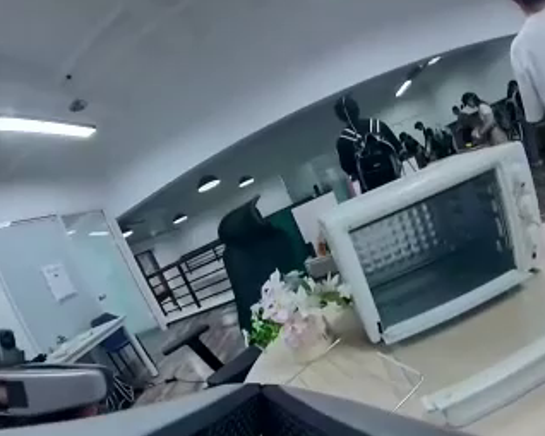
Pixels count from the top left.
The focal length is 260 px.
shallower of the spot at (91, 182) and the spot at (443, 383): the spot at (443, 383)
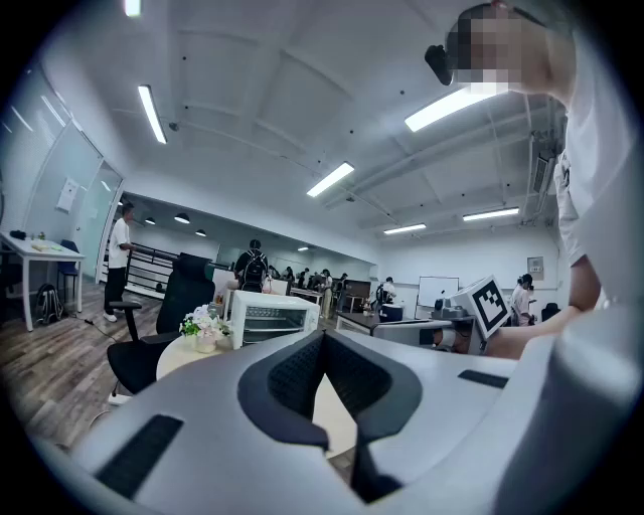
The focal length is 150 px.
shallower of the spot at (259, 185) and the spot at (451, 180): the spot at (451, 180)
